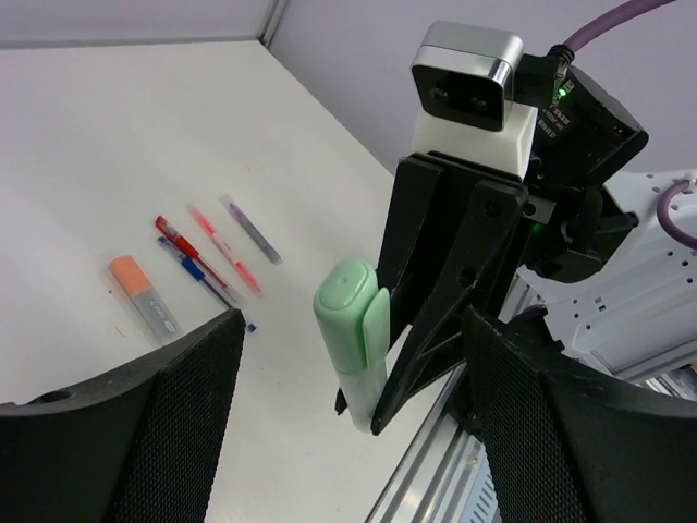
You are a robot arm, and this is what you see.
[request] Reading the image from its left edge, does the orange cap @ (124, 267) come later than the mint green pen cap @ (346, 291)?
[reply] no
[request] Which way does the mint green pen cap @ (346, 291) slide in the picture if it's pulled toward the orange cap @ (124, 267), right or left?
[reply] left
